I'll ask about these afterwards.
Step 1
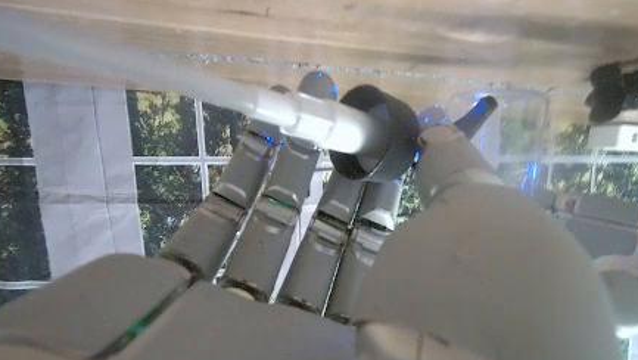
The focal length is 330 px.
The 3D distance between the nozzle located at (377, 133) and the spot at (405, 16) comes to 14.1 centimeters.
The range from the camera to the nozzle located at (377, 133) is 11.9 centimeters.
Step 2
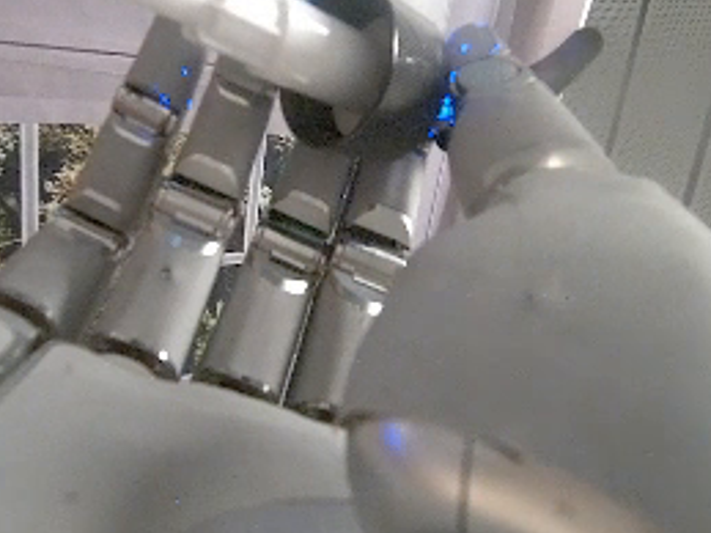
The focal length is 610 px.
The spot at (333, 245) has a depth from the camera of 14.2 centimeters.
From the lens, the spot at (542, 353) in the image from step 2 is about 6.4 centimeters away.
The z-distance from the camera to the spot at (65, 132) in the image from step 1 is 59.7 centimeters.
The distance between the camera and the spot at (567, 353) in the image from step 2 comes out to 6.3 centimeters.
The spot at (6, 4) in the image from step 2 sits 41.4 centimeters from the camera.
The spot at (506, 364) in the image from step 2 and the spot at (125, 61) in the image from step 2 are 48.2 centimeters apart.
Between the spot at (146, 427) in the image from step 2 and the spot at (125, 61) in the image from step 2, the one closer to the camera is the spot at (146, 427) in the image from step 2.
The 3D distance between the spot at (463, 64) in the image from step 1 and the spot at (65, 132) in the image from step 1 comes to 62.3 centimeters.
